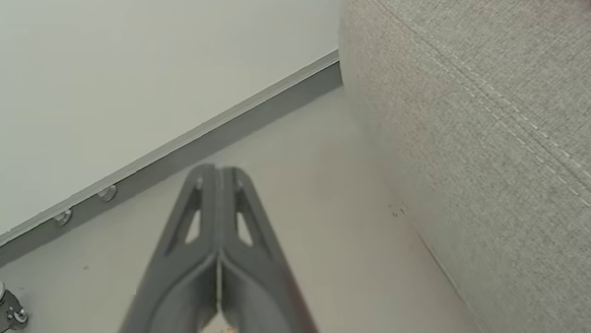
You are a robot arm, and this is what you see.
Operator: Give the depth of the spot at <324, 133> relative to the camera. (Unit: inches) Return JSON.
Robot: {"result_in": 30.5}
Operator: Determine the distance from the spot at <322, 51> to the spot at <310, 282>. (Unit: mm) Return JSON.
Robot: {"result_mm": 347}
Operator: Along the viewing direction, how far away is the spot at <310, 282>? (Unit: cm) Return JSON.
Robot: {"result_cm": 62.3}
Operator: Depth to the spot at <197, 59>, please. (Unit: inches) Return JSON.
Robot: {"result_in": 27.9}
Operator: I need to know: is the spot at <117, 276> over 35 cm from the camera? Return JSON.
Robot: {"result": true}
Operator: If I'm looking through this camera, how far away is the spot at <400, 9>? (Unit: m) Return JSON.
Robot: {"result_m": 0.343}
